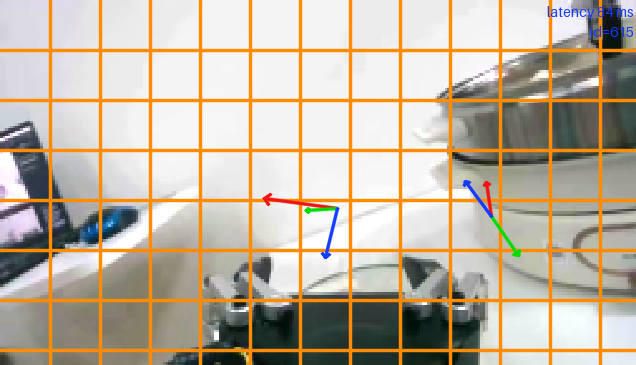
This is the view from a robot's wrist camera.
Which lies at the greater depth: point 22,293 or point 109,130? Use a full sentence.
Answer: Of point 22,293 and point 109,130, the one farther from the camera is point 109,130.
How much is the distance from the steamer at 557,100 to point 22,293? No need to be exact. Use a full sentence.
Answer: The steamer at 557,100 and point 22,293 are 56 cm apart.
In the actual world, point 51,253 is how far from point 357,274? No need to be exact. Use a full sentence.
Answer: The distance separating point 51,253 and point 357,274 is roughly 50 cm.
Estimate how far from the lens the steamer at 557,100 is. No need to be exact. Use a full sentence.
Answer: From the viewpoint of this photo, the steamer at 557,100 is 27 cm away.
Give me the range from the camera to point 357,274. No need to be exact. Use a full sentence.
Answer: Point 357,274 is at a depth of 52 cm.
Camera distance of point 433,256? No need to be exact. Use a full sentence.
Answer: Point 433,256 appears at a camera distance of 48 cm.
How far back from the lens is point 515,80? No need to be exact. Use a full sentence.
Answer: The distance from the camera to point 515,80 comes out to 48 cm.
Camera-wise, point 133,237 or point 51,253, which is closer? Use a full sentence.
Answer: Of point 133,237 and point 51,253, the one in front from the camera's view is point 133,237.
